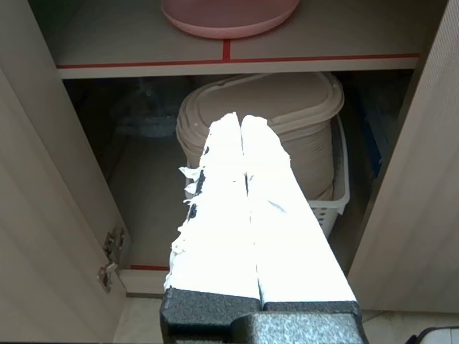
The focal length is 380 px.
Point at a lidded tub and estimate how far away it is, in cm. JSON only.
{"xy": [265, 108], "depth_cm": 53.6}
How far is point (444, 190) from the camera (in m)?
0.424
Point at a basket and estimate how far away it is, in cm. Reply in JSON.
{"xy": [329, 210], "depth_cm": 57.6}
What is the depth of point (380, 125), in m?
0.646
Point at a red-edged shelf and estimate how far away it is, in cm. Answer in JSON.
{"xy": [237, 62], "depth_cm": 46.5}
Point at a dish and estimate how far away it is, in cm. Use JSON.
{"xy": [231, 3], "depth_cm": 56.1}
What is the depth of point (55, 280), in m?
0.480
